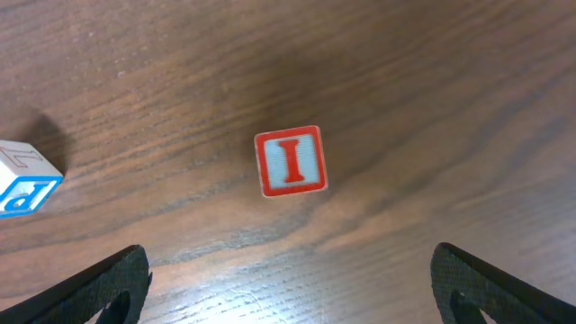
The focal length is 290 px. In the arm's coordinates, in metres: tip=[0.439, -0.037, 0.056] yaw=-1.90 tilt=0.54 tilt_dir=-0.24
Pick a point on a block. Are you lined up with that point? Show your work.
Block: pixel (289, 148)
Going straight down, the gripper lands at: (292, 237)
Gap right in the picture ≈ 0.000 m
Gap up in the picture ≈ 0.043 m
Picture right, in the arm's axes = (cos(yaw), sin(yaw)) = (cos(-1.90), sin(-1.90)) = (-0.323, -0.946)
Picture up, in the arm's axes = (-sin(yaw), cos(yaw)) = (0.946, -0.323)
Move = gap right × picture right + gap up × picture up = 0.000 × (-0.323, -0.946) + 0.043 × (0.946, -0.323) = (0.041, -0.014) m
Target = tip + move = (0.439, -0.037) + (0.041, -0.014) = (0.480, -0.051) m
Length of the move = √(0.041² + (-0.014)²) = 0.043 m
Lined up (within 0.02 m)? 0.043 ≥ 0.02, so no
